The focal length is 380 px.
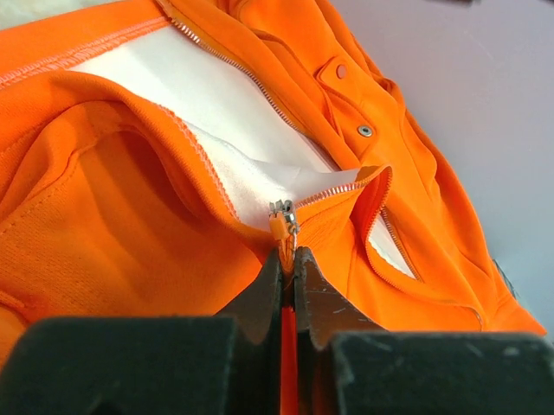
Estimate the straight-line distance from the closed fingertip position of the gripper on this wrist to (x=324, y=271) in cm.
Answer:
9.5

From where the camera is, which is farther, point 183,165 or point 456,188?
point 456,188

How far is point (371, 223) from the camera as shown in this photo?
278 mm

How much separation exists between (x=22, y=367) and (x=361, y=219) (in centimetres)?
26.1

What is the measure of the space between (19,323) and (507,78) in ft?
2.20

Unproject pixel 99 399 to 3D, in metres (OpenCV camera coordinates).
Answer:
(-0.014, 0.015, 0.030)

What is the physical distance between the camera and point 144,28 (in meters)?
0.22

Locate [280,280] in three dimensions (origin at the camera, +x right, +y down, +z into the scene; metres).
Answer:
(0.001, 0.021, 0.110)

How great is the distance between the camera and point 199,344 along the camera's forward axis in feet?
0.11

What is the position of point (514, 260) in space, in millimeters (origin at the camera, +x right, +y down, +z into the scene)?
(484, 108, 737)

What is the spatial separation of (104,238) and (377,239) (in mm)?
262

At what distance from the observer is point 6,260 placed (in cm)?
10.8

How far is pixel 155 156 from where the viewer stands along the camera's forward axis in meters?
0.16

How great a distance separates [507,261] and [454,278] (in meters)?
0.46

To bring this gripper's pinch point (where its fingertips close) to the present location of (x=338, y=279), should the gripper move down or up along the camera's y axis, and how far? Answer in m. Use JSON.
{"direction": "down", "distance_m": 0.029}

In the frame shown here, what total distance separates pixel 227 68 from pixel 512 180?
59.5 centimetres

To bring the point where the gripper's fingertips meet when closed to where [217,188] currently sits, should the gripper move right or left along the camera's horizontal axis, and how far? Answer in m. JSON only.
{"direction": "left", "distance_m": 0.029}

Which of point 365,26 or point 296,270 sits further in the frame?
point 365,26

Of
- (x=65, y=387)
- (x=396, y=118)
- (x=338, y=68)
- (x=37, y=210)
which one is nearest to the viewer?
(x=65, y=387)

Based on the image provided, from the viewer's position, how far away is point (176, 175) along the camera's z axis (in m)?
0.15

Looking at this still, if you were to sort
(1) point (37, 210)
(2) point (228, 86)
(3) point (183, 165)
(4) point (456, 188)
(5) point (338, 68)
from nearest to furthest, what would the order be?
1. (1) point (37, 210)
2. (3) point (183, 165)
3. (2) point (228, 86)
4. (5) point (338, 68)
5. (4) point (456, 188)

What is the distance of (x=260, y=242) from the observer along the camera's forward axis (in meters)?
0.14

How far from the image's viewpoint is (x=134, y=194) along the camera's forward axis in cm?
14.9

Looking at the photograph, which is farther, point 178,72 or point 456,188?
point 456,188

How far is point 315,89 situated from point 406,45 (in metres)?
0.35

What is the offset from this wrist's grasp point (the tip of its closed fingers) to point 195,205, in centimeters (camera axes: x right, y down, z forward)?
(-3.9, -2.0, 0.5)

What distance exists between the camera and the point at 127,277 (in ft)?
0.44
